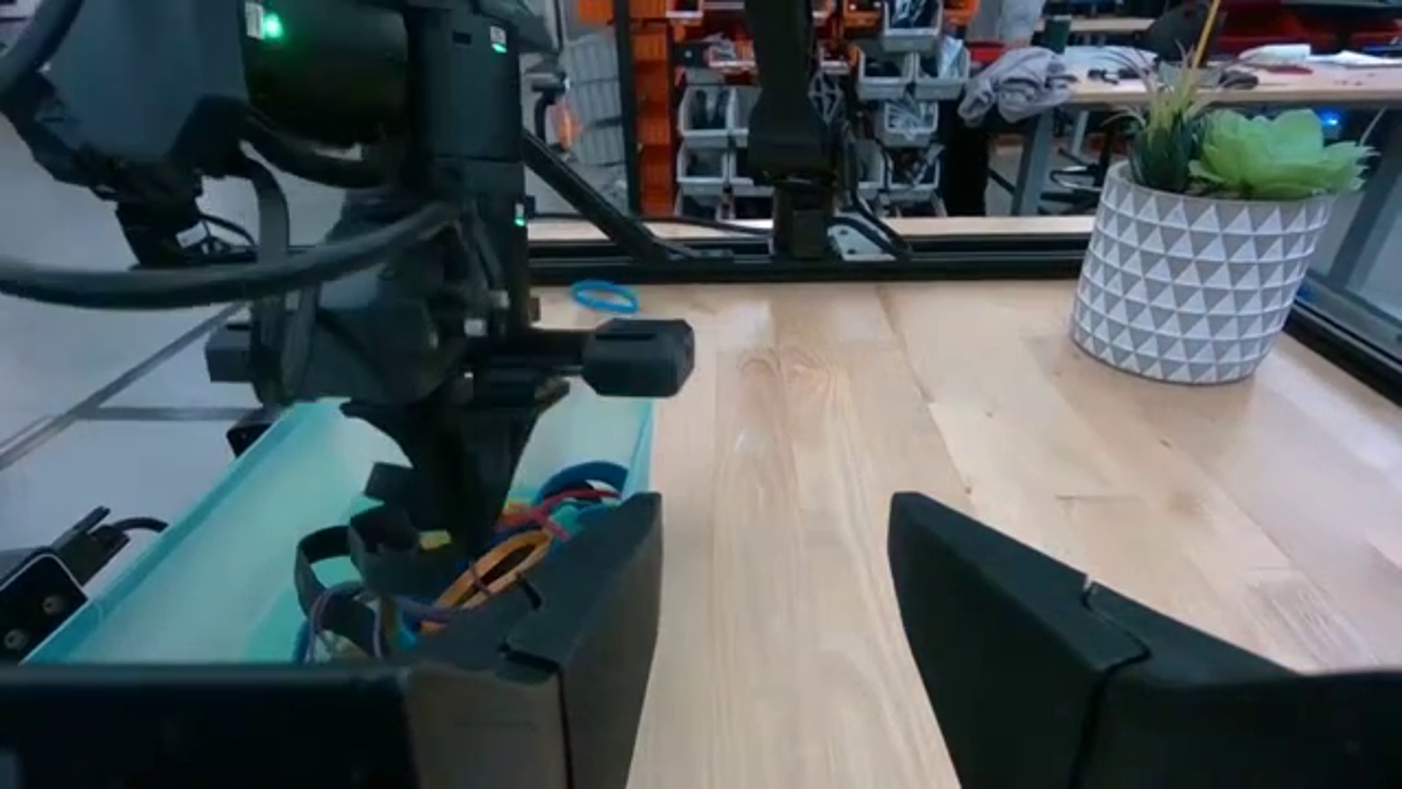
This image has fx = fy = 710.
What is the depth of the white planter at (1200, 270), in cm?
47.0
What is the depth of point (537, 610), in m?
0.068
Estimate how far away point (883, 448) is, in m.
0.430
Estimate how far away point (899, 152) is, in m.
2.138
